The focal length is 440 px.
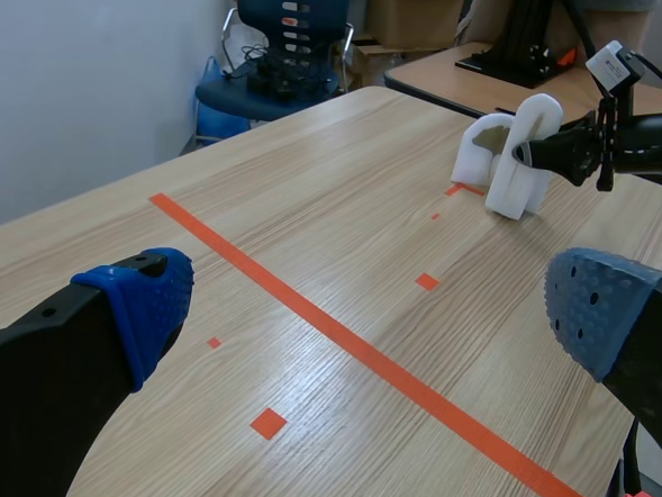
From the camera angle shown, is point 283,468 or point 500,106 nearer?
point 283,468

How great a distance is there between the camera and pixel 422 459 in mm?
313

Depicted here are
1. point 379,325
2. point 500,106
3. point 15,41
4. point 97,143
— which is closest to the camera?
point 379,325

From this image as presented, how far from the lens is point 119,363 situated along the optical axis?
91 mm

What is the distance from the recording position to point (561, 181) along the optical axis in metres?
0.62

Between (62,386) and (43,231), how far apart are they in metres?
0.49

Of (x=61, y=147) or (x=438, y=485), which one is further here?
(x=61, y=147)

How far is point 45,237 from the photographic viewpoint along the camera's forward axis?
472 millimetres

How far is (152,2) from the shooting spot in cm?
136.4

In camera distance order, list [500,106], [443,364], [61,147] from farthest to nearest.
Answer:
1. [61,147]
2. [500,106]
3. [443,364]

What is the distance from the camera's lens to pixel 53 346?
0.237 feet

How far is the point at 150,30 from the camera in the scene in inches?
54.83

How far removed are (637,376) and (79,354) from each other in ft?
0.34

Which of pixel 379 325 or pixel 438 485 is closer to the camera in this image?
pixel 438 485

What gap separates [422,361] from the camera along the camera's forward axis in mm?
377

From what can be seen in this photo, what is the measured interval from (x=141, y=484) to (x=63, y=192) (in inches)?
47.34

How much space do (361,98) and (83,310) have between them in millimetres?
787

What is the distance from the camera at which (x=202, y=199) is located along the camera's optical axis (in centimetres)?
54.2

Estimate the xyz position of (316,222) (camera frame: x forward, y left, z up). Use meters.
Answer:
(0.521, 0.017, 0.031)

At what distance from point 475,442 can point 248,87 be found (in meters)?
1.50

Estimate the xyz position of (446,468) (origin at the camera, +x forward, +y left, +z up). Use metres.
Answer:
(0.309, -0.082, -0.155)

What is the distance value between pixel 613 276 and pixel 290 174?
532mm

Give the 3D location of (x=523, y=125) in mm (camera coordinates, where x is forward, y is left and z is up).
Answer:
(477, -209, 134)
